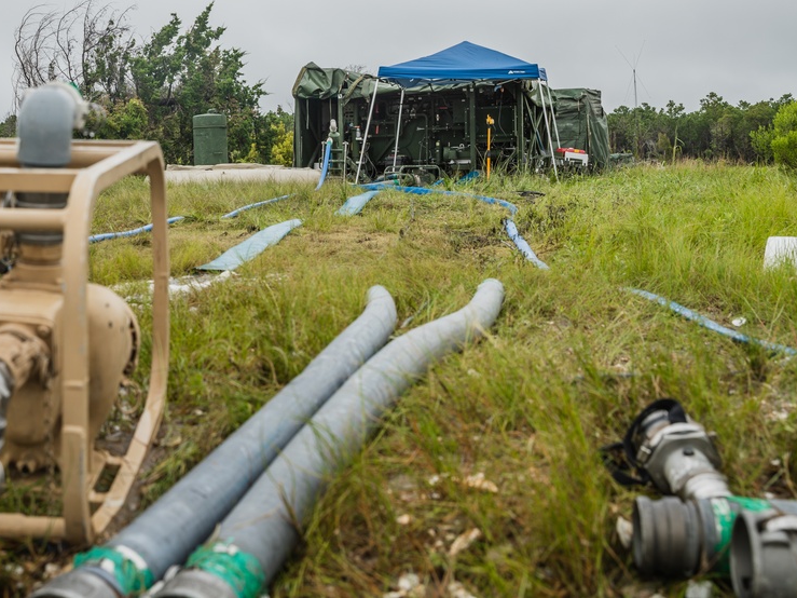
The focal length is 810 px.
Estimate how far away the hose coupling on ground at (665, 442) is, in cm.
192.9
